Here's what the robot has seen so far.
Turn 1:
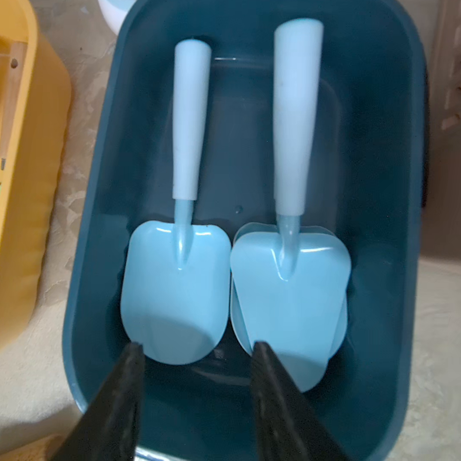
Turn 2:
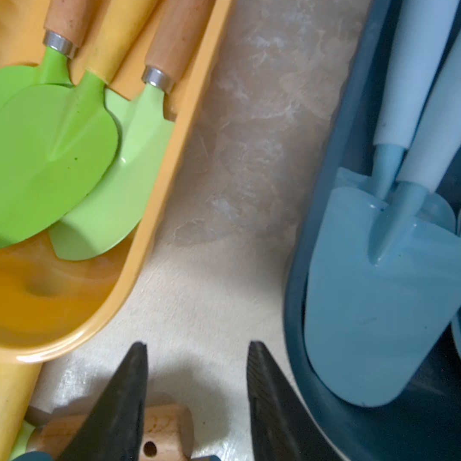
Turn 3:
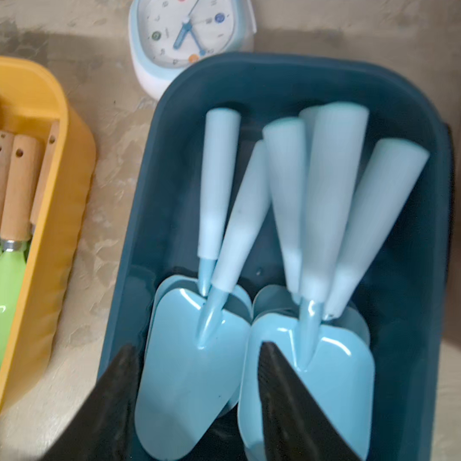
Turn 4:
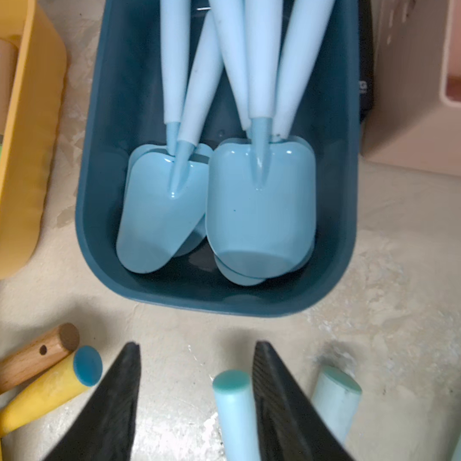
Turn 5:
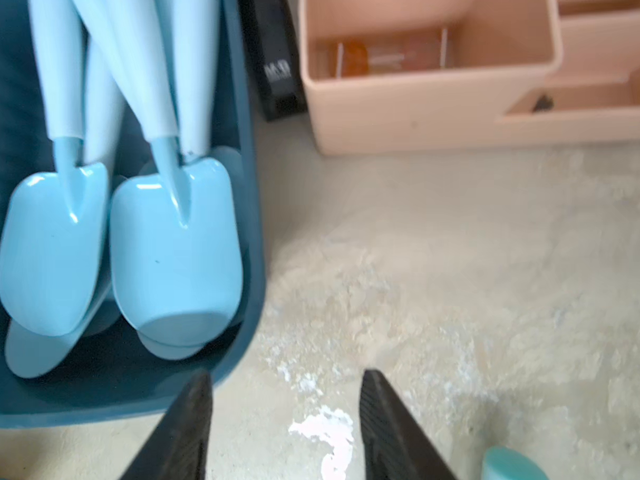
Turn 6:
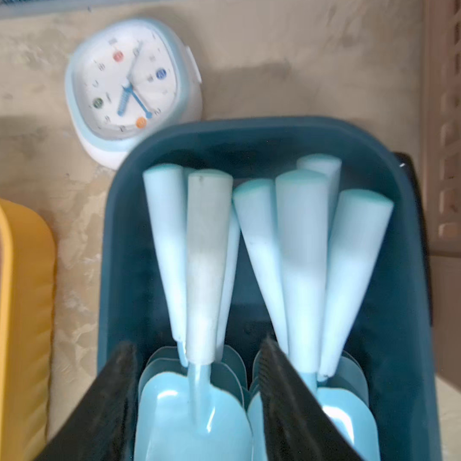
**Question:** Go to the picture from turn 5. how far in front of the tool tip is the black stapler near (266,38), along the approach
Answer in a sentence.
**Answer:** Only counting the approach direction, the black stapler near (266,38) is forward of the fingertip plane by 151 millimeters.

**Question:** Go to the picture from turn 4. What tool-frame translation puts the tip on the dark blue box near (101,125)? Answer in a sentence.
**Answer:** The gripper-frame move from the fingertips to the dark blue box near (101,125) is 67 millimeters left, 43 millimeters up and 136 millimeters forward.

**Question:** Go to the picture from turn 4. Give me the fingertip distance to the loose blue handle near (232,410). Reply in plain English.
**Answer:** Distance from the fingertips to the loose blue handle near (232,410): 109 millimeters.

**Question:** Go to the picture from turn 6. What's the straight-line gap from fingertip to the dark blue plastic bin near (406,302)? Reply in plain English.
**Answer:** Straight-line range from the fingertips to the dark blue plastic bin near (406,302): 116 millimeters.

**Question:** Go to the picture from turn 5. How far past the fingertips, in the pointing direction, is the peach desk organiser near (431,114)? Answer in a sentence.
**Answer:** The remaining forward travel before the fingers are even with the peach desk organiser near (431,114) is 87 millimeters.

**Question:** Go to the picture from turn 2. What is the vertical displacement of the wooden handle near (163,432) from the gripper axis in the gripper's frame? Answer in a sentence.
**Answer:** The tool-frame vertical offset from the gripper line to the wooden handle near (163,432) comes out to 62 millimeters down.

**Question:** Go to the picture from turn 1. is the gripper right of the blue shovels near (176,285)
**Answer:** yes

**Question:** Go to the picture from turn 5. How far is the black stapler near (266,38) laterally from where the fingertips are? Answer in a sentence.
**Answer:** Measured left/right from the fingertips, the black stapler near (266,38) sits 12 millimeters left.

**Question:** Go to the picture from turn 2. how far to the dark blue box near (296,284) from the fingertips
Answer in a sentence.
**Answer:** The dark blue box near (296,284) lies roughly 42 millimeters from the fingertips.

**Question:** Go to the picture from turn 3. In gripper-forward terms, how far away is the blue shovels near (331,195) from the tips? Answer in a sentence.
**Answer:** For the fingertips to be even with the blue shovels near (331,195), the arm must advance 83 millimeters.

